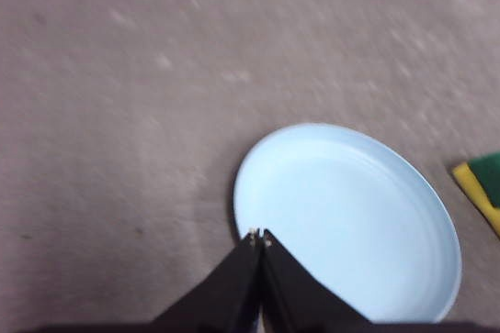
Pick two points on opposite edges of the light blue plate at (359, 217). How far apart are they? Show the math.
Actual span: about 20.7 cm
Edges: (250, 149), (457, 284)
Span in pixels = sqrt((457 - 250)^2 + (284 - 149)^2) = 247 px
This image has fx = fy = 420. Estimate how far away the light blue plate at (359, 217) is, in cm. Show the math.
Depth = focal length * actual span / span in pixels = 420 * 20.7 / 247 = 35.2 cm
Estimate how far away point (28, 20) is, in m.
0.416
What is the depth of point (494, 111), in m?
0.582
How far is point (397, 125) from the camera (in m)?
0.498
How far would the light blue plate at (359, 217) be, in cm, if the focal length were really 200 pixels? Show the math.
Depth = focal length * actual span / span in pixels = 200 * 20.7 / 247 = 16.8 cm
